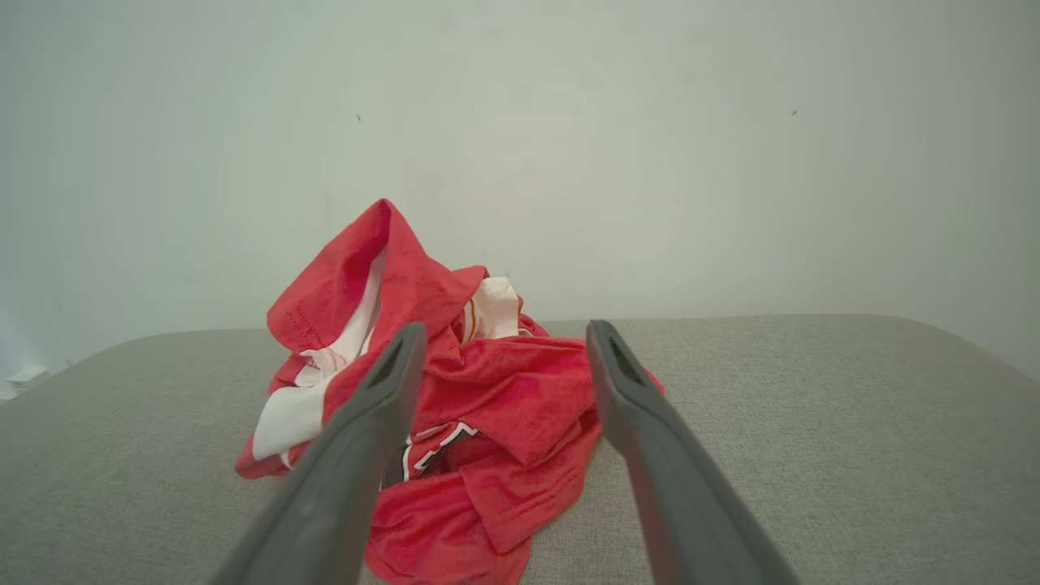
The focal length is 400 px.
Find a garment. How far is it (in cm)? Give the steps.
Location: (485, 480)
Edge pixels: (273, 306), (559, 512)
Apparent span = sqrt((559 - 273)^2 + (512 - 306)^2) = 352 px
Real span ≈ 19.6 cm
Depth = focal length * real span / apparent span = 400 * 19.6 / 352 = 22.3 cm
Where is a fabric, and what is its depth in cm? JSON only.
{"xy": [861, 419], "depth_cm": 26.8}
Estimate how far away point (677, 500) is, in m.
0.064
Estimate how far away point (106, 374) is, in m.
0.435
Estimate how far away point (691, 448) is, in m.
0.071
